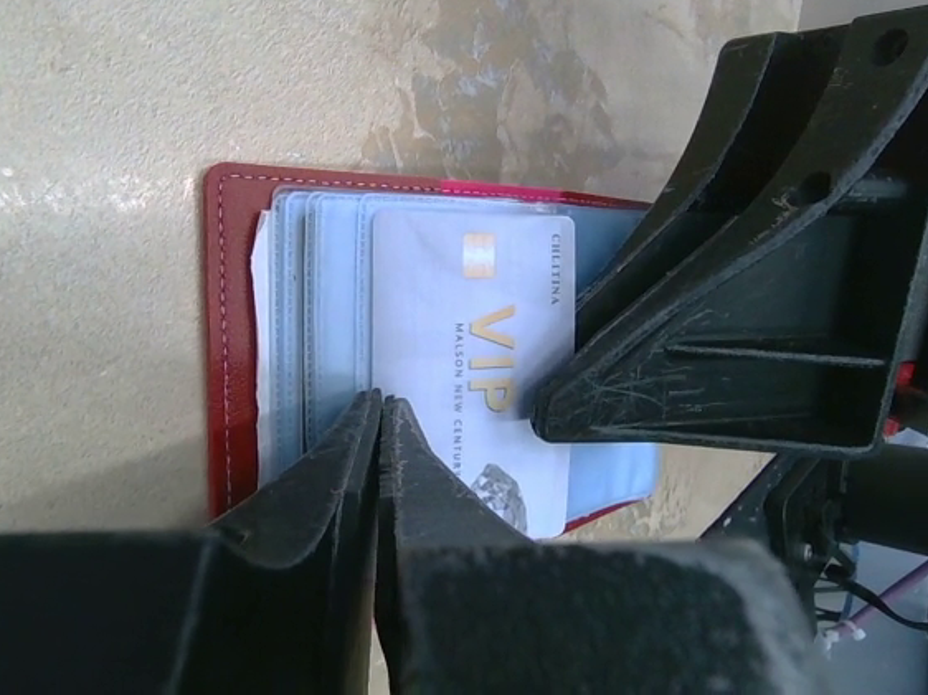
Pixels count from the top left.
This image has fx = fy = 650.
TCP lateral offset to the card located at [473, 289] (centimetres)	2.2 to the right
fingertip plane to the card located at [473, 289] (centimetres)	2.3
